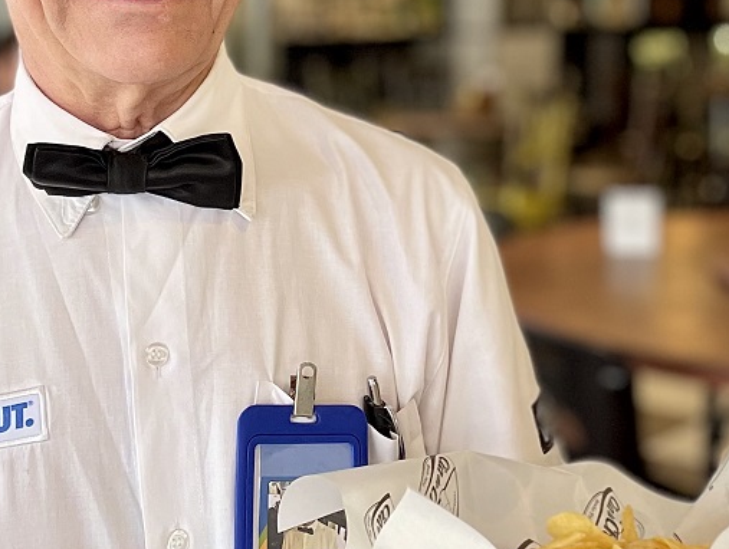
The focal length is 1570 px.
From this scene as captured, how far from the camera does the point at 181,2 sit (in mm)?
1266

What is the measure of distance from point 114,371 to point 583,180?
355 inches

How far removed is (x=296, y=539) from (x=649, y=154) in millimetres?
8624

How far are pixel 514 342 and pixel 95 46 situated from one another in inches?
17.9

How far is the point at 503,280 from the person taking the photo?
1438mm

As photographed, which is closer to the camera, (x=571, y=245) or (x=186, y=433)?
(x=186, y=433)

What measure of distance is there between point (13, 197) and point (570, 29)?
43.4 ft

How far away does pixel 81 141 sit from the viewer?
1.35 metres

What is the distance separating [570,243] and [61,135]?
330cm

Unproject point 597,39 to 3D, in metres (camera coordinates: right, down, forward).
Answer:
(2.14, -2.16, 14.26)

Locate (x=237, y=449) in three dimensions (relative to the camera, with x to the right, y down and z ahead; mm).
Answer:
(-104, 144, 1302)

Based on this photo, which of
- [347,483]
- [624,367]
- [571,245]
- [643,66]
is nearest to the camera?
[347,483]

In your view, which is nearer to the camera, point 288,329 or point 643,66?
point 288,329

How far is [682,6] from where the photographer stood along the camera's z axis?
15.4m

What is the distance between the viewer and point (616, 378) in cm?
313

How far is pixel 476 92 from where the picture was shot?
403 inches

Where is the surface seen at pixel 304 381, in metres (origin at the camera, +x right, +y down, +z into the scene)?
(-0.05, 0.09, 1.31)

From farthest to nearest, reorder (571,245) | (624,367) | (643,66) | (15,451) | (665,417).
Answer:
(643,66), (665,417), (571,245), (624,367), (15,451)

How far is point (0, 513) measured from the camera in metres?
1.28

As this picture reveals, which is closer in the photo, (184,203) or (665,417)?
(184,203)

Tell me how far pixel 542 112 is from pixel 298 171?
9945mm

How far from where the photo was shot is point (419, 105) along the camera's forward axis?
42.0ft

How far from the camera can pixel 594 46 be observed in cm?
1427
